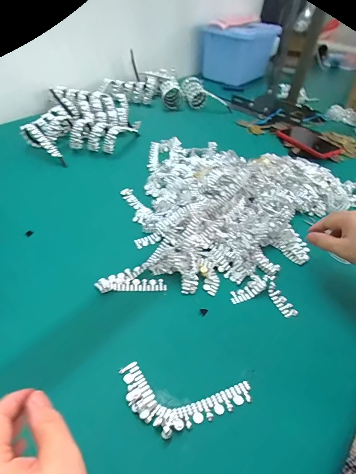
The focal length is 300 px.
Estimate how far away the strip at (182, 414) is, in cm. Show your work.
Opposite edges: (119, 373), (251, 395)
Actual size ≈ 14.1 cm
Apparent size = √((251 - 119)² + (395 - 373)²) = 134 px
Depth = focal length × actual size / apparent size = 300 × 14.1 / 134 = 31.6 cm
